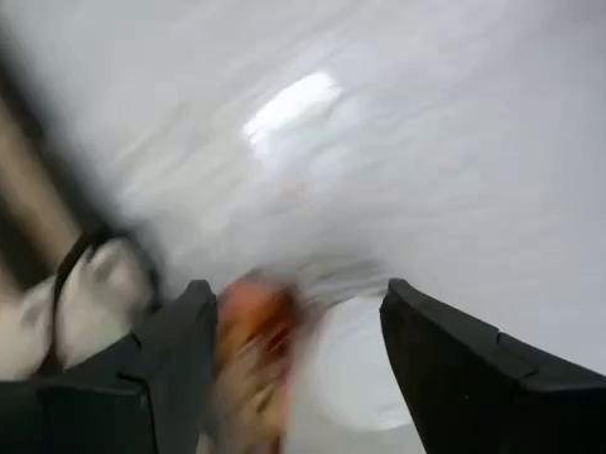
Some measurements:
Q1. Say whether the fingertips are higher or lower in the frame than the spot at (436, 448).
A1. higher

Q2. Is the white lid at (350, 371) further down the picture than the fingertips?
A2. yes

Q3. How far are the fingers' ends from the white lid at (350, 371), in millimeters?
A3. 46 mm

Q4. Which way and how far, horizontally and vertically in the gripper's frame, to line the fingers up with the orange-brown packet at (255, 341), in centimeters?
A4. 1.2 cm to the left and 4.7 cm down

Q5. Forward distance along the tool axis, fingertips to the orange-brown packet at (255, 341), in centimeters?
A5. 4.9 cm

